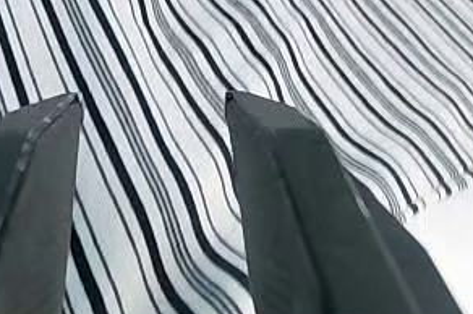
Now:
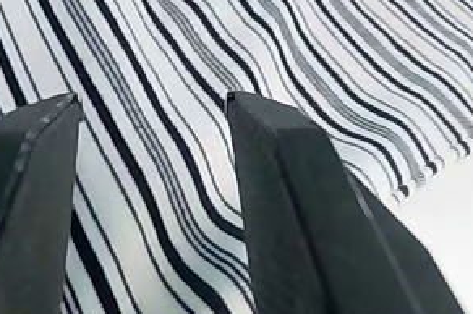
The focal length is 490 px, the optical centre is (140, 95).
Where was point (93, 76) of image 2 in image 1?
[100, 107]
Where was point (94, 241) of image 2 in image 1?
[94, 267]
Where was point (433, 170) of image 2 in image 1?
[414, 212]
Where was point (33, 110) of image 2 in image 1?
on the gripper
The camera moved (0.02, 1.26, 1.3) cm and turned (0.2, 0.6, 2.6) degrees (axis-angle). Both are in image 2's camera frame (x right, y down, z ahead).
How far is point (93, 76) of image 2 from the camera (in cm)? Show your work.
Same point in image 1: (100, 107)
Lens distortion: small
Corrected for the turn = (100, 107) rotated by (-0.2, -0.6, -2.6) degrees = (95, 111)
Shift in y = 111 - 76 = 35 px
Pixels from centre = 111 - 95 = 16 px
Depth = (focal length * move down - pixels from centre * move ahead) / shift = (490 * 1.26 - 16 * 1.3) / 35 = (617.4 - 20.8) / 35 = 596.6 / 35 = 17.0 cm
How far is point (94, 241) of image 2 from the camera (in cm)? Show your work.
Same point in image 1: (94, 267)
Lens distortion: small
Corrected for the turn = (94, 267) rotated by (-0.2, -0.6, -2.6) degrees = (97, 271)
Shift in y = 271 - 241 = 30 px
Pixels from centre = 271 - 95 = 176 px
Depth = (focal length * move down - pixels from centre * move ahead) / shift = (490 * 1.26 - 176 * 1.3) / 30 = (617.4 - 228.8) / 30 = 388.6 / 30 = 13.0 cm
